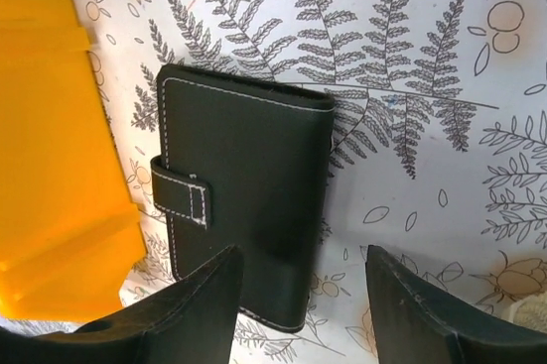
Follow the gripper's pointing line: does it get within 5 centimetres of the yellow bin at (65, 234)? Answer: No.
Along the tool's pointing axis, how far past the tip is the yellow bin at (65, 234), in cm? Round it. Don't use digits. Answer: Two centimetres.
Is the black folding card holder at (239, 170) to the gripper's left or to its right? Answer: Left.
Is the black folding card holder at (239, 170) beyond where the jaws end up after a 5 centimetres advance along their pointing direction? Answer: No.
